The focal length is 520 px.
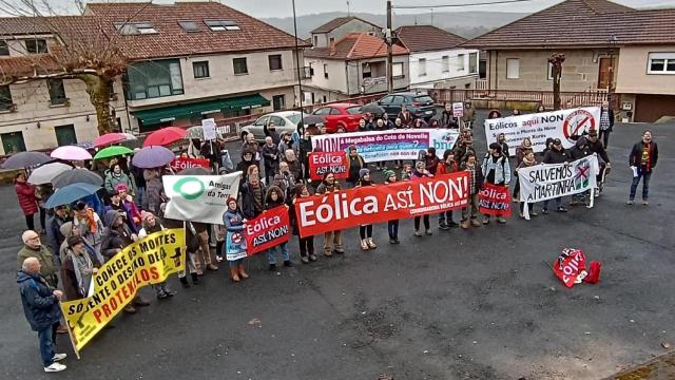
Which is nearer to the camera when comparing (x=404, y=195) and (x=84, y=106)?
(x=404, y=195)

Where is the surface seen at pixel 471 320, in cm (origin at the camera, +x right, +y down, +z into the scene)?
(210, 203, 809)

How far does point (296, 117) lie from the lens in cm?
2316

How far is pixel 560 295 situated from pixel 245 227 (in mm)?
5624

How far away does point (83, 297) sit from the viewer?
7742mm

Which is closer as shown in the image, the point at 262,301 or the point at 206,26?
the point at 262,301

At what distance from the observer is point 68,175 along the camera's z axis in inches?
399

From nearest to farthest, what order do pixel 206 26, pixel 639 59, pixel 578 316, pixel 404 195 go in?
pixel 578 316 < pixel 404 195 < pixel 639 59 < pixel 206 26

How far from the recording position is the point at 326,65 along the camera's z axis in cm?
5384

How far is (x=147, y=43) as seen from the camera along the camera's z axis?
35156mm

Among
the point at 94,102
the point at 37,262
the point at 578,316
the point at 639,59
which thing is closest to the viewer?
the point at 37,262

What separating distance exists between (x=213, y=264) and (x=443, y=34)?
56098 millimetres

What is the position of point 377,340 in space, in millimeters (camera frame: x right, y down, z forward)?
(585, 2223, 7676)

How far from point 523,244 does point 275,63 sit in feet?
109

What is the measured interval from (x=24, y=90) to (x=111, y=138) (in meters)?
23.0

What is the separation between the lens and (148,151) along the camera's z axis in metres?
11.5

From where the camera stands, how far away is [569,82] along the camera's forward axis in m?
33.5

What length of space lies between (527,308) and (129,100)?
33275 millimetres

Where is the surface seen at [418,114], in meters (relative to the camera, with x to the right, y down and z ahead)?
(3.88, -3.62, 24.94)

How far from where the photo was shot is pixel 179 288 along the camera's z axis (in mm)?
9555

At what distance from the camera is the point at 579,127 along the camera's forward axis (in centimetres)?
1677

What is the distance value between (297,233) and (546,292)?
185 inches

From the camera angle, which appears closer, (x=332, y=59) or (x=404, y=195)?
(x=404, y=195)
